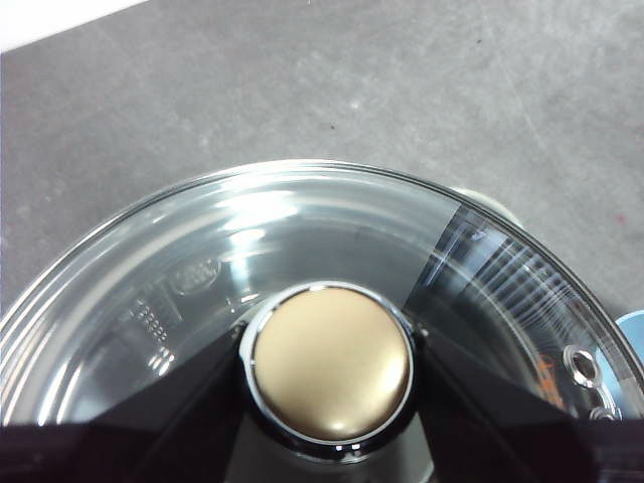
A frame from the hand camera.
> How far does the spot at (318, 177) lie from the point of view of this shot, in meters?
The spot at (318, 177) appears at a camera distance of 0.190m.
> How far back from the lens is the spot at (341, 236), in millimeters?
The spot at (341, 236) appears at a camera distance of 193mm.
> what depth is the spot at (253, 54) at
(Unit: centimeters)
Measured from the camera, the spot at (253, 54) is 49.7cm away.
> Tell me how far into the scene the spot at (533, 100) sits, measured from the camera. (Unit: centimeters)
From the lens, the spot at (533, 100) is about 47.5cm away.
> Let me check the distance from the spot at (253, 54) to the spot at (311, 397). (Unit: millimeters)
The segment joining the spot at (253, 54) and the spot at (311, 397) has a length of 471mm.
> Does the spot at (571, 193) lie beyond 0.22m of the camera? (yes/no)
Yes.
